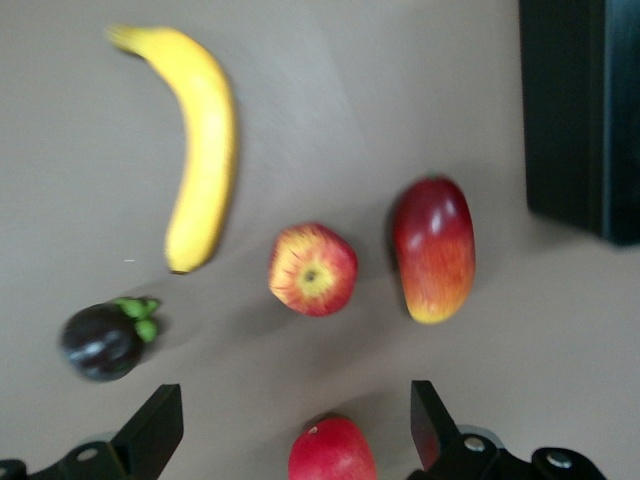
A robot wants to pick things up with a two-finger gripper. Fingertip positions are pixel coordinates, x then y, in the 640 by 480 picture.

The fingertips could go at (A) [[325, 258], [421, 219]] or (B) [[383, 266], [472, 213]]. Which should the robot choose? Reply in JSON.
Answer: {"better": "B", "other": "finger_hits_object"}

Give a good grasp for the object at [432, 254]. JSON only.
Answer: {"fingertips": [[383, 262], [477, 237]]}

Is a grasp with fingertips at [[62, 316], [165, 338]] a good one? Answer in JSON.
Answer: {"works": true}

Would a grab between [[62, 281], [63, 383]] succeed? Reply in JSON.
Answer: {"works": false, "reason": "slips"}

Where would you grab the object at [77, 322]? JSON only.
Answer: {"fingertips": [[70, 300], [152, 367]]}

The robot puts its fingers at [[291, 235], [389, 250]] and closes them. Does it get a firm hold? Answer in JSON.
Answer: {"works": false, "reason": "finger_hits_object"}

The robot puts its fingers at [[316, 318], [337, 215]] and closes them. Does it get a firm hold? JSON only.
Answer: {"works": true}

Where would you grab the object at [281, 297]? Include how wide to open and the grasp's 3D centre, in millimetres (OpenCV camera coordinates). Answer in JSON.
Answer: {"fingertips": [[258, 277], [367, 253]], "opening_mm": 89, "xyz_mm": [-8, 17, 309]}

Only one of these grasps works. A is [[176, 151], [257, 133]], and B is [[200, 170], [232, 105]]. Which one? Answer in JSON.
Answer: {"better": "A", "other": "too_narrow"}

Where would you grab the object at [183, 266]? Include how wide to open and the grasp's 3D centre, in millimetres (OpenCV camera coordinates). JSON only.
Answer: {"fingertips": [[180, 153], [255, 138]], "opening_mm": 60, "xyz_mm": [-83, -77, 305]}

